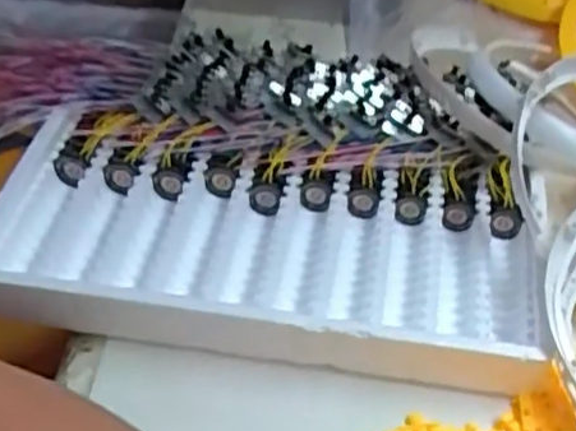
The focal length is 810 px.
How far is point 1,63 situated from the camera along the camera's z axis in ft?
1.996

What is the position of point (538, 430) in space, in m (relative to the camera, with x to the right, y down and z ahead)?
(0.142, 0.123, 0.446)

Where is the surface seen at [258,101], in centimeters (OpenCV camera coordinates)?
(-2.1, -8.3, 59.6)

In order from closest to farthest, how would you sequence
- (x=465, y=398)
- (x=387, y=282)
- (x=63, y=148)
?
(x=465, y=398)
(x=387, y=282)
(x=63, y=148)

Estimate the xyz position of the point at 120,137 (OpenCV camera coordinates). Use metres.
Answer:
(-0.113, -0.054, 0.573)

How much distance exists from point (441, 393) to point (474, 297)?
0.068 metres

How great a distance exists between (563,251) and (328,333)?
0.493 feet

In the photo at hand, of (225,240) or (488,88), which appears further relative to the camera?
(488,88)

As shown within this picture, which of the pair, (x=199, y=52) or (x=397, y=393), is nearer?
(x=397, y=393)

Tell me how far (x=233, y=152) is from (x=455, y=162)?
0.155 meters

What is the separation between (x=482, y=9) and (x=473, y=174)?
0.245 m

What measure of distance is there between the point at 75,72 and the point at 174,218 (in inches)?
5.54

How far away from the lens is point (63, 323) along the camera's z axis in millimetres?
485

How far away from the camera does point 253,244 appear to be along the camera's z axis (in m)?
0.536

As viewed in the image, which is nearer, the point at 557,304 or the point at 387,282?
the point at 557,304

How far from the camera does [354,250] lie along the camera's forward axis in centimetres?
54.2

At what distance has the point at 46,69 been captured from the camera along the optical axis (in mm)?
602

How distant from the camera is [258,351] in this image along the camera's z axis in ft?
1.561

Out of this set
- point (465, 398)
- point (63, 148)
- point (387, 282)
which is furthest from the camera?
point (63, 148)

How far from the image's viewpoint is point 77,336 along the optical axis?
19.25 inches

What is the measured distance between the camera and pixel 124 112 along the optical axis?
58.2 cm

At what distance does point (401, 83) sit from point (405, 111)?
0.032 metres

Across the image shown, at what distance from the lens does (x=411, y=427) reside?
447 mm
